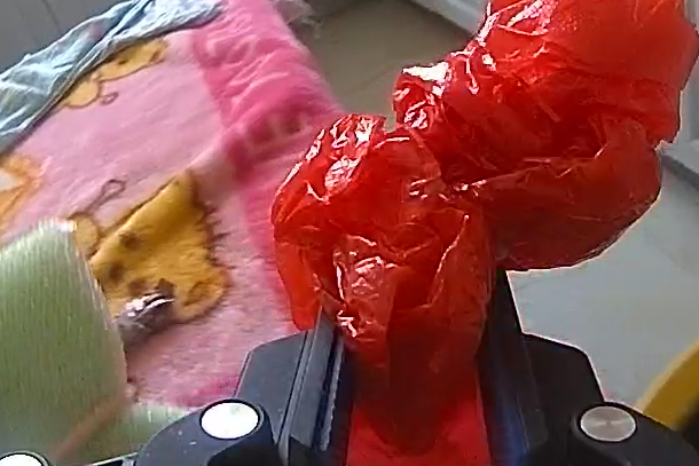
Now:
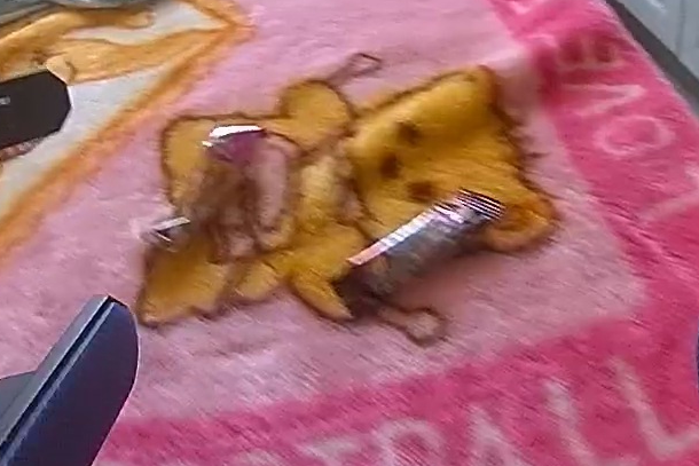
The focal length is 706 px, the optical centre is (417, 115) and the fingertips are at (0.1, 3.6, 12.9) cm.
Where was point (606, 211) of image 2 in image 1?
[268, 270]
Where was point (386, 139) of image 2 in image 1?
[113, 251]
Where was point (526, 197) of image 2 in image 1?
[209, 273]
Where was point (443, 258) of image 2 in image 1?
[140, 339]
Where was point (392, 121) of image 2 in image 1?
[119, 235]
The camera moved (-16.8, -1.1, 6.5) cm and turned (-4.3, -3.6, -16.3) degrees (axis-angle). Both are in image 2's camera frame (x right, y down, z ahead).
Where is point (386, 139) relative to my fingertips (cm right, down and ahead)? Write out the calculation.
Match in image 1: (113, 251)
Lens distortion: too large to triangulate
Estimated depth ~ 37.7 cm
Right of the camera = (x - centre x) * depth / focal length = (386 - 417) * 37.7 / 706 = -1.7 cm
Down from the camera = (y - centre y) * depth / focal length = (139 - 115) * 37.7 / 706 = 1.3 cm
From the fingertips = (right, down, depth) - fingertips = (-1.7, 1.3, 37.7) - (0.1, 3.6, 12.9) = (-1.8, -2.3, 24.8) cm
If I closed now, would that point be between the fingertips? no
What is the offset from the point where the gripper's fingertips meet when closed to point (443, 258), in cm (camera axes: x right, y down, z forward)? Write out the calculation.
Match in image 1: (140, 339)
Lens distortion: too large to triangulate
Estimated depth ~ 31.0 cm
Right of the camera = (x - centre x) * depth / focal length = (443 - 417) * 31.0 / 706 = 1.1 cm
Down from the camera = (y - centre y) * depth / focal length = (258 - 115) * 31.0 / 706 = 6.3 cm
From the fingertips = (right, down, depth) - fingertips = (1.1, 6.3, 31.0) - (0.1, 3.6, 12.9) = (1.0, 2.7, 18.1) cm
If I closed now, would that point be between the fingertips? no
